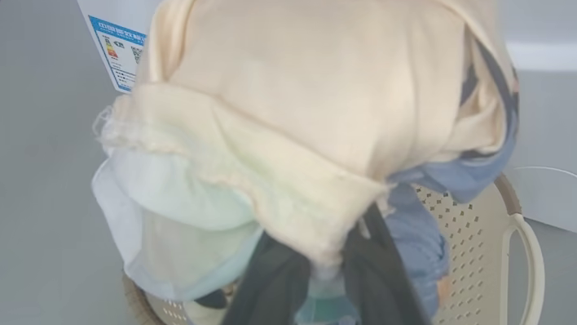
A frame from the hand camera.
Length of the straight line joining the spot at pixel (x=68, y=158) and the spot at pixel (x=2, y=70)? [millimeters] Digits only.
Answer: 139
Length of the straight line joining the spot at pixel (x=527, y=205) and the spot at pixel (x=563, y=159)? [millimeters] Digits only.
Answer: 101
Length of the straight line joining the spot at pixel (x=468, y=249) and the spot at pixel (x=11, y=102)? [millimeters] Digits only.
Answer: 483
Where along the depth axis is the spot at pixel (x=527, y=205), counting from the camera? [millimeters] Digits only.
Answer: 423
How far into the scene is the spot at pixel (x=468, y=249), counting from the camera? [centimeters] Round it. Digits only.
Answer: 35
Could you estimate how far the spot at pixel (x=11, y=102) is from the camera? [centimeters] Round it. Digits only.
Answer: 45
